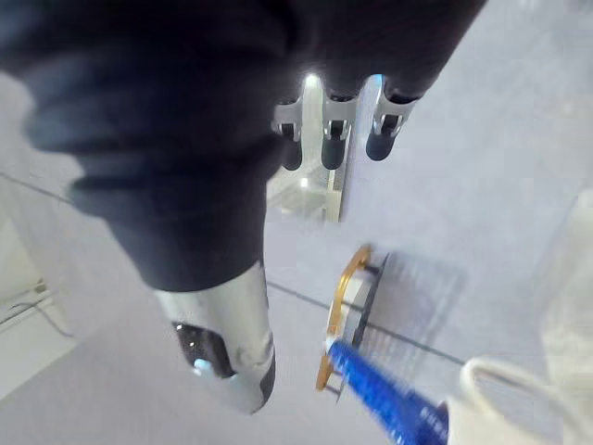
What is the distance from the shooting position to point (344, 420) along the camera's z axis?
2.272 ft

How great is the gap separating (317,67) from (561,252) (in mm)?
424

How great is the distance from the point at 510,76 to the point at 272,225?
0.391m

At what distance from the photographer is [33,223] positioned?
3.681 ft

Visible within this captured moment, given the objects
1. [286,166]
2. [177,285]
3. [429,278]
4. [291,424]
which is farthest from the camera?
[291,424]

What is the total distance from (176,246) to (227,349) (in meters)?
0.031

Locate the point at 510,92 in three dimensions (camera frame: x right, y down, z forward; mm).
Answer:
(238, -153, 298)

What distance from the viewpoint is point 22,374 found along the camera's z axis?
121.7cm

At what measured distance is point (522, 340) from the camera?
40.3cm

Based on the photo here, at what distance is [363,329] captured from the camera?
0.494 meters

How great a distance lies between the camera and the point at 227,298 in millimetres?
66

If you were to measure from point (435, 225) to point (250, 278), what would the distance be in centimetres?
39.1

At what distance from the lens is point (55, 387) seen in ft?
3.872

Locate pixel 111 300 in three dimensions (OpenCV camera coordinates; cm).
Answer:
(-67.1, 25.5, 104.1)

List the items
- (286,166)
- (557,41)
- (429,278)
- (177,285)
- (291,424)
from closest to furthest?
(177,285), (286,166), (557,41), (429,278), (291,424)

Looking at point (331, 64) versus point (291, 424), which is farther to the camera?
point (291, 424)

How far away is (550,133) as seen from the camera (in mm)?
295

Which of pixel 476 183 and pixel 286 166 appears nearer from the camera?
pixel 286 166

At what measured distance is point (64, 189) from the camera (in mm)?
876

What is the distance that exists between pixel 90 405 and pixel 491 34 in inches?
66.38

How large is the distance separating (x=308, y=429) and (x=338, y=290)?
1.895 ft

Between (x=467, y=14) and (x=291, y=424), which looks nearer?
(x=467, y=14)

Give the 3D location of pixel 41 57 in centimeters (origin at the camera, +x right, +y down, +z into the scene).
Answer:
(-3.7, -2.6, 4.0)
